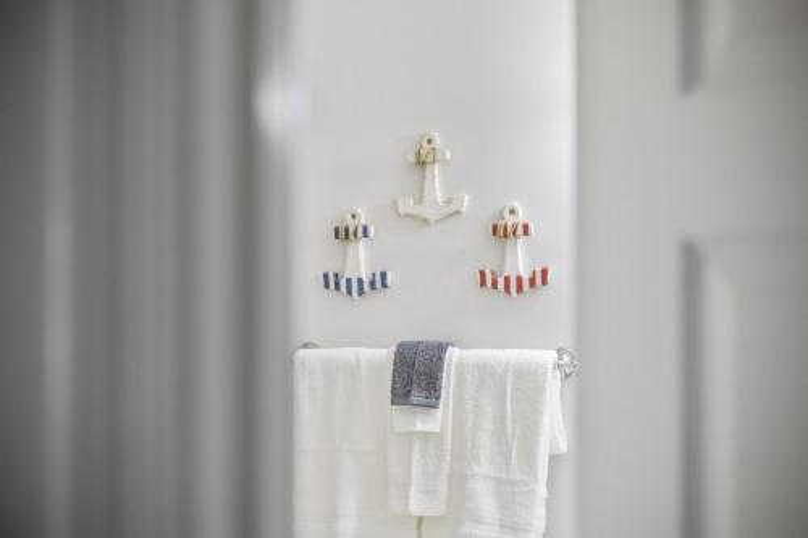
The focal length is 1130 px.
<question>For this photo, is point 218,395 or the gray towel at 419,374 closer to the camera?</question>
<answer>Point 218,395.</answer>
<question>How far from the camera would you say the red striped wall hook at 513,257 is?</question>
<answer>2.58m.</answer>
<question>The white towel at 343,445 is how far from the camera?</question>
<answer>2.60m.</answer>
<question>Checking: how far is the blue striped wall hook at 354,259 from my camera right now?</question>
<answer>2.69m.</answer>
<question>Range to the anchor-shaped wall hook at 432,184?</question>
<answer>2.64m.</answer>
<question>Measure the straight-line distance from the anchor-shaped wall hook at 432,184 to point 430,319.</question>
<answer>0.31m.</answer>
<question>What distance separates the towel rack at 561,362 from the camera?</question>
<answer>2.55m.</answer>
